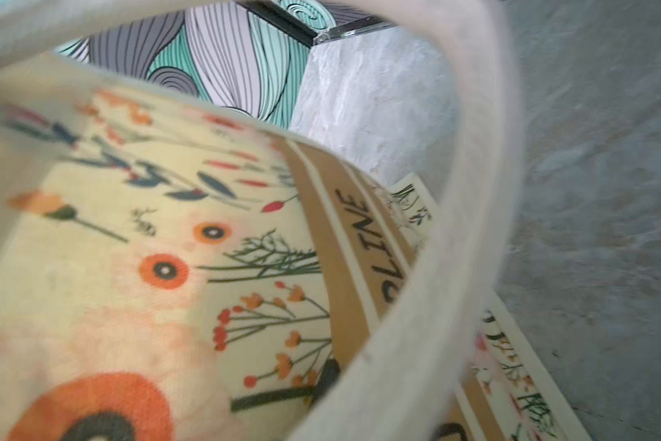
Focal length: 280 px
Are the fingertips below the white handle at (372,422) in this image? No.
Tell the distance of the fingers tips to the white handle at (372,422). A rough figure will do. Something like 0.03 metres.
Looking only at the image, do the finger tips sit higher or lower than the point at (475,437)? The finger tips are higher in the image.
